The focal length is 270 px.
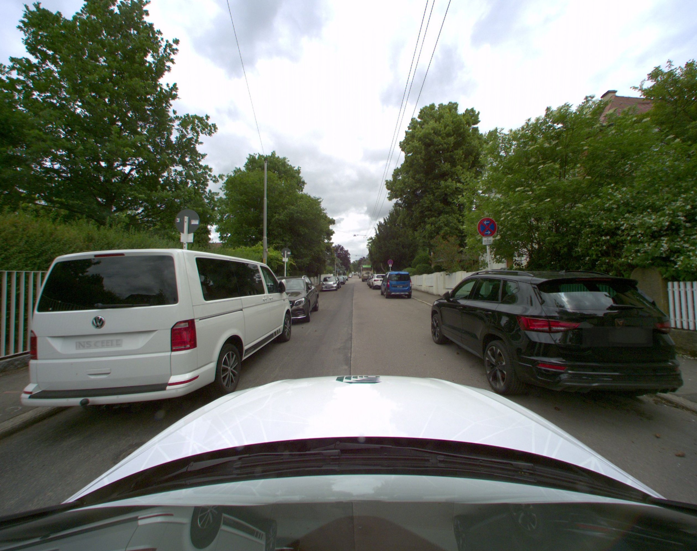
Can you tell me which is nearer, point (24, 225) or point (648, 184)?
point (24, 225)

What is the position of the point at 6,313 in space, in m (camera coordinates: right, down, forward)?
(-5.74, 0.63, 4.62)

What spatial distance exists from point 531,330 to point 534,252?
7.97m

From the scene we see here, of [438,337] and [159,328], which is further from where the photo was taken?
[438,337]

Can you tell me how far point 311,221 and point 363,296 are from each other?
806 cm

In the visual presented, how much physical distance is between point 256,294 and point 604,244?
25.0 ft

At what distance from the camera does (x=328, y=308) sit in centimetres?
1276

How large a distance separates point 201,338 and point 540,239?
827 cm

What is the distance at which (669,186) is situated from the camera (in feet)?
18.3

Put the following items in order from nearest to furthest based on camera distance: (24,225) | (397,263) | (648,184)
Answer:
(24,225) < (648,184) < (397,263)

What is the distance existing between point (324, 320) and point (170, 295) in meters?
6.63

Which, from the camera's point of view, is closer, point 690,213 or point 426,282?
point 690,213

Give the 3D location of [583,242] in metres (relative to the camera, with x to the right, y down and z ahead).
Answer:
(5.70, -0.79, 6.39)

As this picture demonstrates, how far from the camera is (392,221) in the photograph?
1687 inches

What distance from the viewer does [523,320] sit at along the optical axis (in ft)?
9.88

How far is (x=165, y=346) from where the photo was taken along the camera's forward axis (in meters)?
2.90

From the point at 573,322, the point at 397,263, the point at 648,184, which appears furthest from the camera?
the point at 397,263

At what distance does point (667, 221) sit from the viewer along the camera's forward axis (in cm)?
478

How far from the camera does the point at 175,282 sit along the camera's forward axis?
296 centimetres

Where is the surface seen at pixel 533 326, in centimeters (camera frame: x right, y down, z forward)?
(212, 58, 304)

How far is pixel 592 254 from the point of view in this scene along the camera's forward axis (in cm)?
629

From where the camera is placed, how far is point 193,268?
10.6 ft

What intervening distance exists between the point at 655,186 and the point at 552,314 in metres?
4.79
